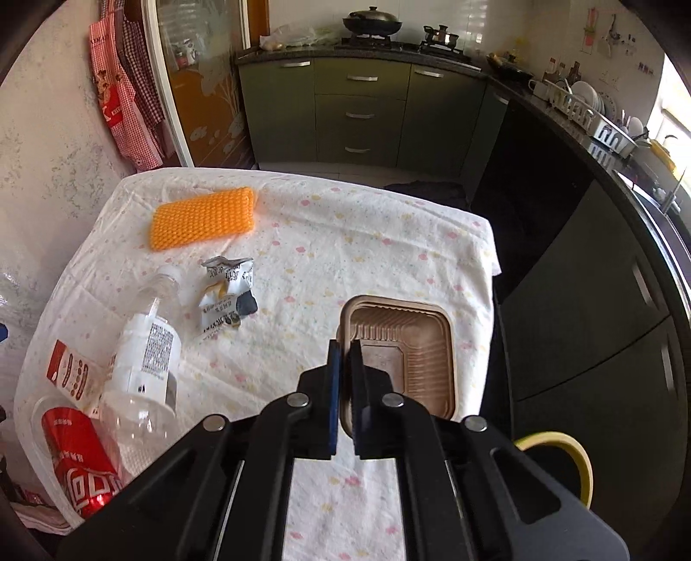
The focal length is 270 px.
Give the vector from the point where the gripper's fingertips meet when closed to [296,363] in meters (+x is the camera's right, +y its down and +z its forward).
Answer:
(-0.039, 0.030, 0.083)

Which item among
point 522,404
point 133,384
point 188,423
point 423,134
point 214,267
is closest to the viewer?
point 133,384

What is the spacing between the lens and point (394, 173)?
4.910 ft

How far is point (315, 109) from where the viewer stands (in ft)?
3.863

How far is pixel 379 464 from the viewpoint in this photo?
0.166 m

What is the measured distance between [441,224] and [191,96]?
111.8 cm

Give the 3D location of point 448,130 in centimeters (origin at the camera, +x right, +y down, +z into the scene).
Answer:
(56.7, -81.9, 117.5)

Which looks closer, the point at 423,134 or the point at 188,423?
the point at 188,423

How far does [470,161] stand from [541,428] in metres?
1.321

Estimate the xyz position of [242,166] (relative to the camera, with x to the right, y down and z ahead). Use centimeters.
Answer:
(-58.5, -68.3, 137.1)

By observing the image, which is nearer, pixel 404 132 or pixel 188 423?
pixel 188 423

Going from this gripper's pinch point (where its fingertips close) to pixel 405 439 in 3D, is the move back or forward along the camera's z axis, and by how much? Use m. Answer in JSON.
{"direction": "back", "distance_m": 0.068}

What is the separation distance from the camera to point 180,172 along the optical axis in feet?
1.136

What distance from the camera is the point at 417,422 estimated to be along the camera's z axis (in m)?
0.067

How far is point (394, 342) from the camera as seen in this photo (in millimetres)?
146

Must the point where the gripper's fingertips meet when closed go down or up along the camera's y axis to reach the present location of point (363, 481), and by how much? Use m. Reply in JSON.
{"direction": "down", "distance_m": 0.111}

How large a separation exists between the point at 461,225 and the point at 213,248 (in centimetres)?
28.3

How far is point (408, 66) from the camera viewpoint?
0.920 meters

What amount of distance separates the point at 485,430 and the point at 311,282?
0.698ft

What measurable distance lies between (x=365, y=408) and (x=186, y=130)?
3.820ft

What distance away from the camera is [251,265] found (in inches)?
9.56

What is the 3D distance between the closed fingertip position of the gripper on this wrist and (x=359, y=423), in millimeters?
56

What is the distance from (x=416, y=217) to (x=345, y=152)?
131.4cm

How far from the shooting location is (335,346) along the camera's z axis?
0.115 m

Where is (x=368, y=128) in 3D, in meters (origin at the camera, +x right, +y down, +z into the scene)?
(0.141, -0.827, 1.246)

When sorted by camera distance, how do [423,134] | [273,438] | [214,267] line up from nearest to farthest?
[273,438] < [214,267] < [423,134]

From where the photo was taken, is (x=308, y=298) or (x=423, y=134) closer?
(x=308, y=298)
